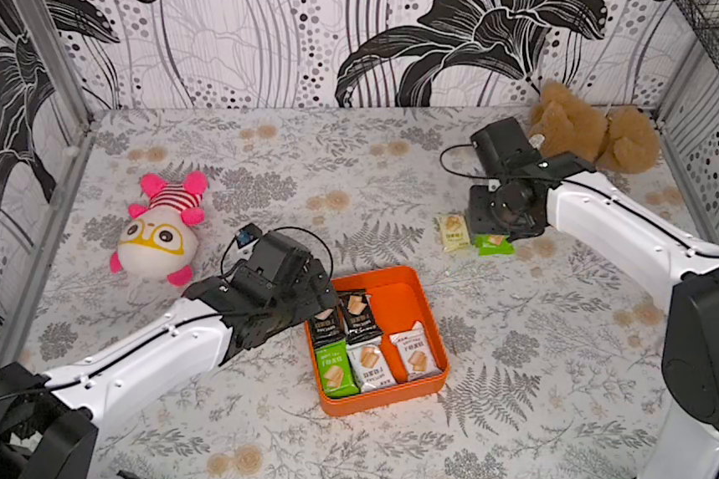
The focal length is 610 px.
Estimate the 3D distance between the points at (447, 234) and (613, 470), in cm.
40.9
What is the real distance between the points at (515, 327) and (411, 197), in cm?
29.0
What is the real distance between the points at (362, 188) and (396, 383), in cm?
37.7
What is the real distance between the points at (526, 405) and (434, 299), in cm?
20.2
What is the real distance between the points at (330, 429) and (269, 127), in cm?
59.4
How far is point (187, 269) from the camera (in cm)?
97.9
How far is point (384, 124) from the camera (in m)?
1.227
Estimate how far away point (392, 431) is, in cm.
84.6
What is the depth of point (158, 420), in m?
0.860
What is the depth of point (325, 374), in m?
0.862
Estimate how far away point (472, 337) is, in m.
0.933
